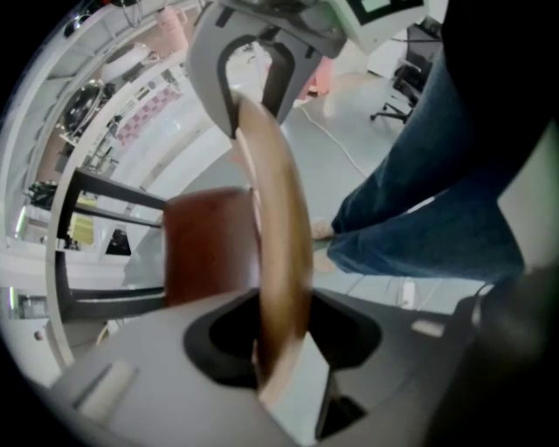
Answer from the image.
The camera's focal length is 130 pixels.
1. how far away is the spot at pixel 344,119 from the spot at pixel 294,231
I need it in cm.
132.1
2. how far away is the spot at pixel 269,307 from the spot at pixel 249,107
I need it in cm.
14.6
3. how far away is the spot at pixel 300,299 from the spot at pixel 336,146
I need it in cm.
104.4
